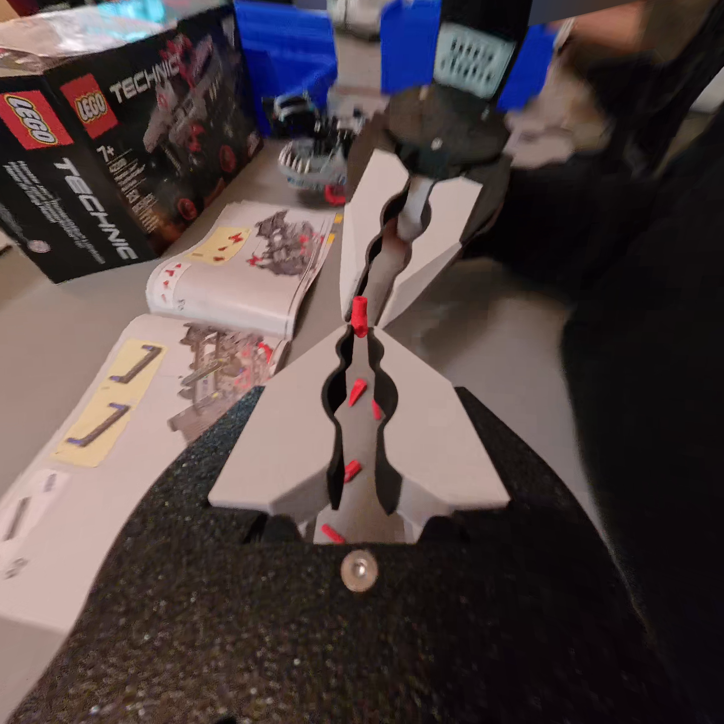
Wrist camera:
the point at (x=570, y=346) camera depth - 25.7 centimeters
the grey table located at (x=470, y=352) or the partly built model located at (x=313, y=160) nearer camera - The grey table
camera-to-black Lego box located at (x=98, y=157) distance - 23.2 centimeters
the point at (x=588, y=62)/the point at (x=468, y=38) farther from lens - The point at (x=588, y=62)
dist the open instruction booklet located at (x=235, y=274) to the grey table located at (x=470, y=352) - 22.0 centimeters
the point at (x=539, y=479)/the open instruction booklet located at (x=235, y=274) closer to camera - The point at (x=539, y=479)
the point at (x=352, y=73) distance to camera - 64.3 centimeters
